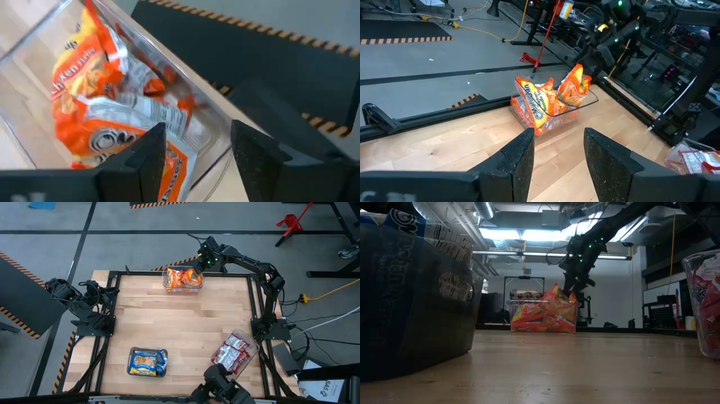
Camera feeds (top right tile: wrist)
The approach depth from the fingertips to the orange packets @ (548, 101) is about 341 mm.
